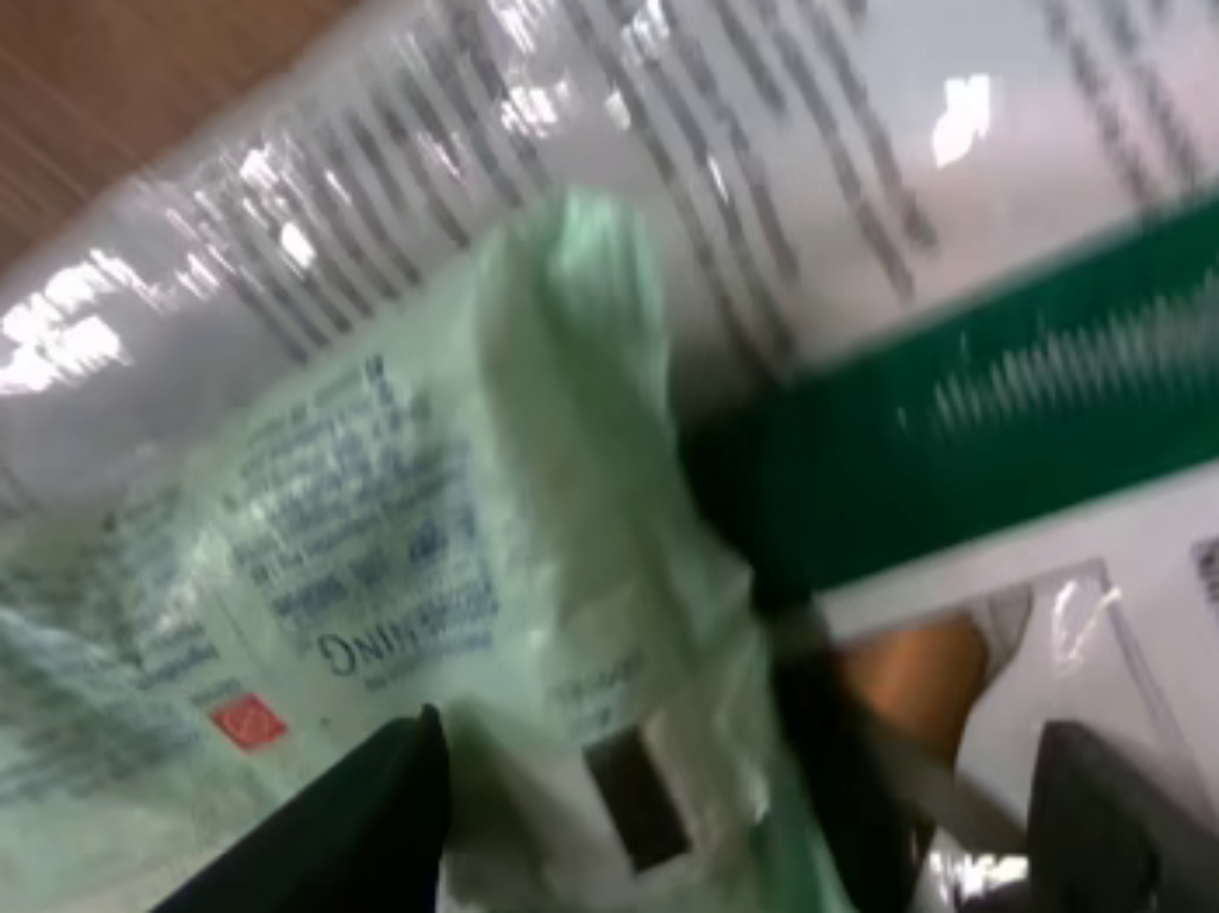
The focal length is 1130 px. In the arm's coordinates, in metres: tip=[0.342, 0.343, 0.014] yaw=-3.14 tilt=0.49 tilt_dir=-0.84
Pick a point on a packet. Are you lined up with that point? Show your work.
Packet: at (26, 709)
Spot straight below the gripper: (735, 778)
Gap right in the image ≈ -0.077 m
Gap up in the image ≈ -0.004 m
Image right, in the arm's axes = (cos(yaw), sin(yaw)) = (cos(-3.14), sin(-3.14)) = (-1.000, -0.002)
Image up, in the arm's axes = (-sin(yaw), cos(yaw)) = (0.002, -1.000)
Move = gap right · image right + gap up · image up = -0.077 · (-1.000, -0.002) + (-0.004) · (0.002, -1.000) = (0.077, 0.004) m
Target = tip + move = (0.342, 0.343) + (0.077, 0.004) = (0.419, 0.347) m
Length of the move = √(0.077² + 0.004²) = 0.077 m
Lined up (within 0.02 m)? 0.077 ≥ 0.02, so no
